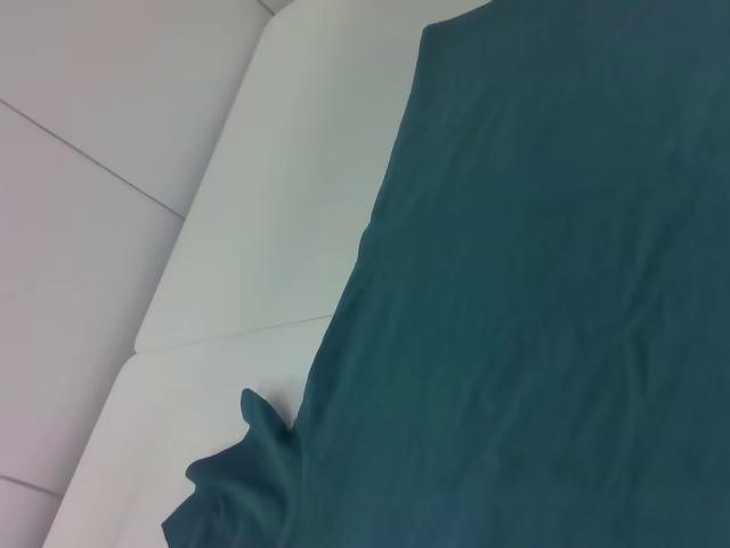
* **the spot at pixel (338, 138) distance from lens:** 72.9 centimeters
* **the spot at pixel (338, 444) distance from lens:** 48.9 centimeters
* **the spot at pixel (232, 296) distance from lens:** 72.5 centimeters
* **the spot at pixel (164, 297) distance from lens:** 84.4 centimeters
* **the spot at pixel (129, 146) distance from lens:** 90.1 centimeters
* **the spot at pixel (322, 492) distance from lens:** 47.6 centimeters
